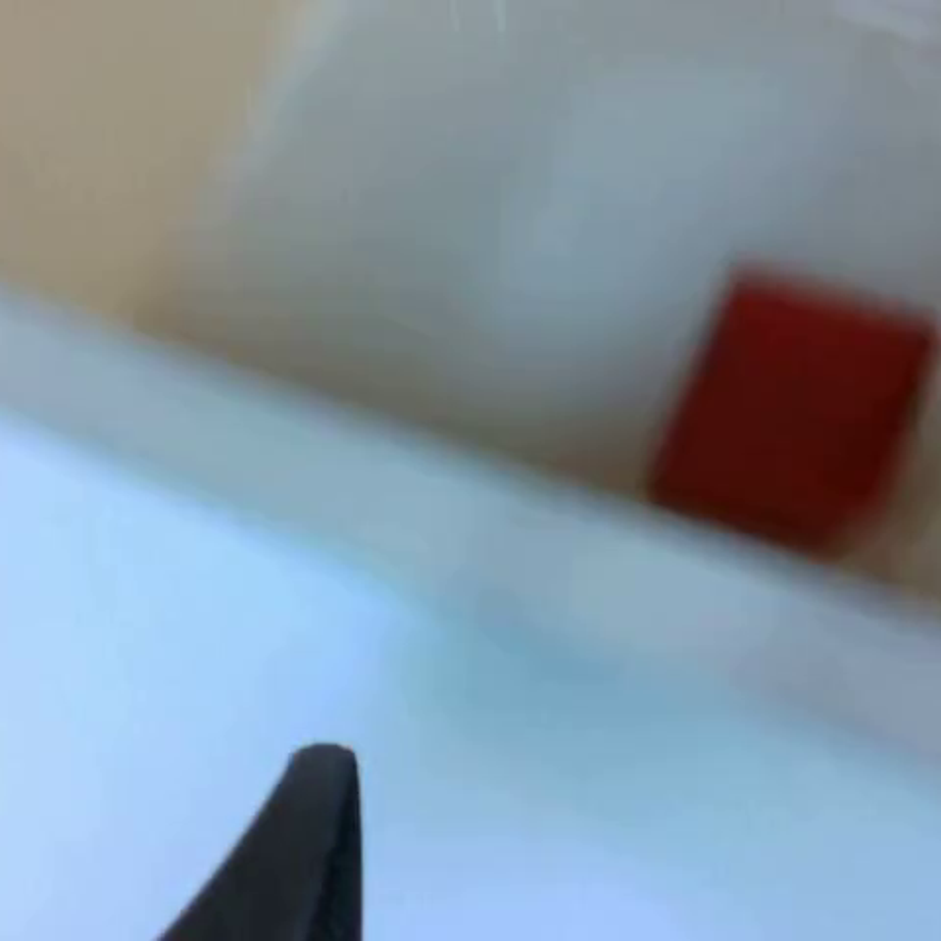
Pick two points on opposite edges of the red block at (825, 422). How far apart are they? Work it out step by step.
Actual size ≈ 5.1 cm
Endpoints: (692, 376), (903, 450)
Apparent size = √((903 - 692)² + (450 - 376)²) = 224 px
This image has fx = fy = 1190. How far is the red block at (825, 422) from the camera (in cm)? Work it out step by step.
Depth = focal length · actual size / apparent size = 1190 · 5.1 / 224 = 27.1 cm
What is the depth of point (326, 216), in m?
0.339
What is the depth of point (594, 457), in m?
0.314
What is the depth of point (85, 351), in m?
0.192
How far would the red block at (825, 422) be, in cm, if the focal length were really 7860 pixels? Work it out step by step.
Depth = focal length · actual size / apparent size = 7860 · 5.1 / 224 = 179.0 cm
